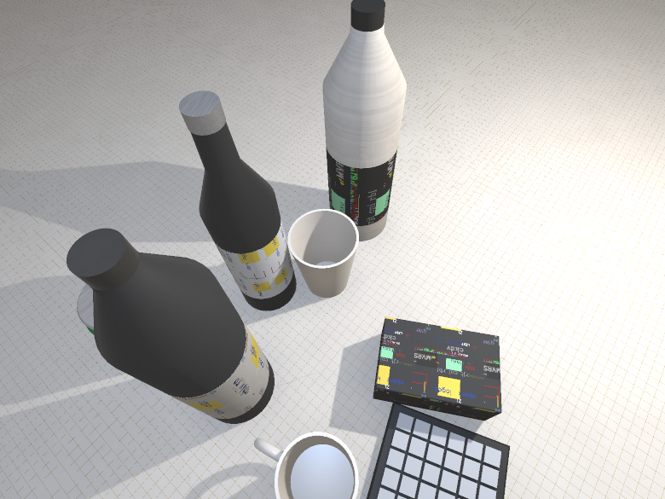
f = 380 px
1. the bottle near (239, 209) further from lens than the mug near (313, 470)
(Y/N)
N
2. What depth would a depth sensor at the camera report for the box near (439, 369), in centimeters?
40.7
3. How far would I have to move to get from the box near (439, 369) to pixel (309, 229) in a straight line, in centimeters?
22.6
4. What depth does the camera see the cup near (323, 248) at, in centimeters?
52.3
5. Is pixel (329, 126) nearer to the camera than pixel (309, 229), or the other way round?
pixel (329, 126)
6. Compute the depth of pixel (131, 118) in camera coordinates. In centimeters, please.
73.4
